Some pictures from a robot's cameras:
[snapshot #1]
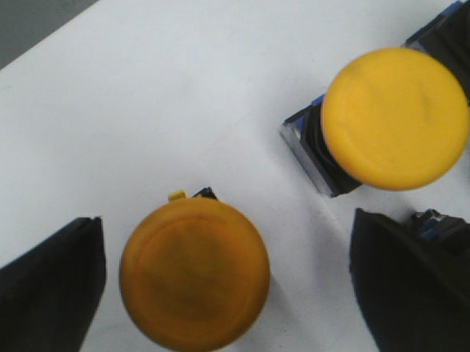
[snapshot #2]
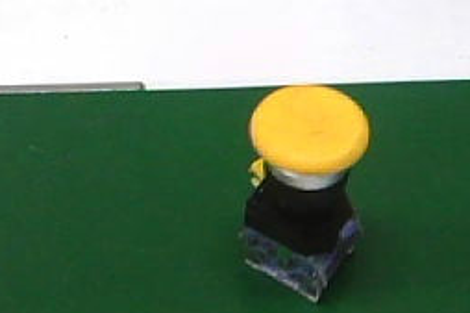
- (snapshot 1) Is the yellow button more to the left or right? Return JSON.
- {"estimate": "right"}
